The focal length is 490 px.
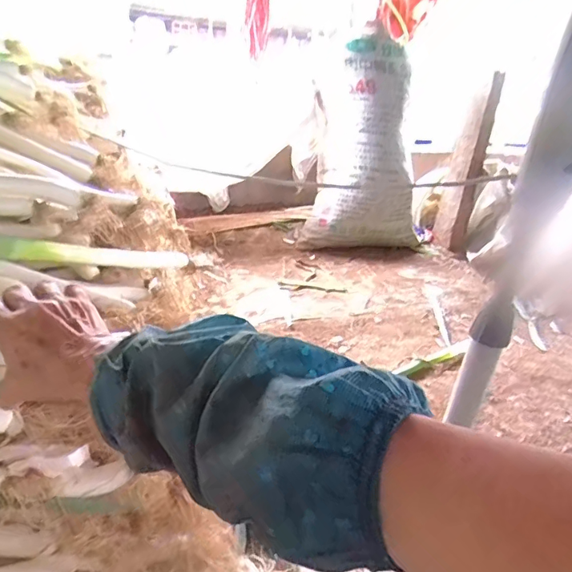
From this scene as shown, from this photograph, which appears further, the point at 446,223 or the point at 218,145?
the point at 218,145

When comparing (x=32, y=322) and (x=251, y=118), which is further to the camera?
(x=251, y=118)

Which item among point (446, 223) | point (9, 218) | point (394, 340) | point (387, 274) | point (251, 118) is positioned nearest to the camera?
point (9, 218)

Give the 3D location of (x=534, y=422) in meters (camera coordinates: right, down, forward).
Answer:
(0.554, 0.304, 1.082)

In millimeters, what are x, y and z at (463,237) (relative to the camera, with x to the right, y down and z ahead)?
(664, -181, 1818)

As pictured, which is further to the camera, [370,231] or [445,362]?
[370,231]

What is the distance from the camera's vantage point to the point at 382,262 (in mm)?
1743

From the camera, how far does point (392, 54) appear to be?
64.25 inches

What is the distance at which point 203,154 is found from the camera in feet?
7.624

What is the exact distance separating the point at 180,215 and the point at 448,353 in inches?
48.62

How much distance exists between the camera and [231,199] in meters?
1.969

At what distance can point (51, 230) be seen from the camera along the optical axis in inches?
21.66

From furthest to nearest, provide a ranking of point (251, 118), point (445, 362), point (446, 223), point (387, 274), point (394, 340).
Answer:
point (251, 118) > point (446, 223) > point (387, 274) > point (394, 340) > point (445, 362)

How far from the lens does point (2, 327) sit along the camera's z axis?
15.01 inches

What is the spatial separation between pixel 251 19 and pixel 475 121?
34.34 inches

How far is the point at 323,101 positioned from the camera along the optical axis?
175.9 centimetres

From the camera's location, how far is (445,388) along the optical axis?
1194mm

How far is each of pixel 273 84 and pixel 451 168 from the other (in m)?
0.787

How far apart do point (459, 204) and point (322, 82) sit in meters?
0.674

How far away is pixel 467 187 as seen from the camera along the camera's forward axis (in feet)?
5.839

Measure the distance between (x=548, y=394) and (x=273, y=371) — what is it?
1125 mm

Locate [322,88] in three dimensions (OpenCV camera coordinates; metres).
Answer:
(0.133, -0.718, 1.767)

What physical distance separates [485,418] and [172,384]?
1027 millimetres
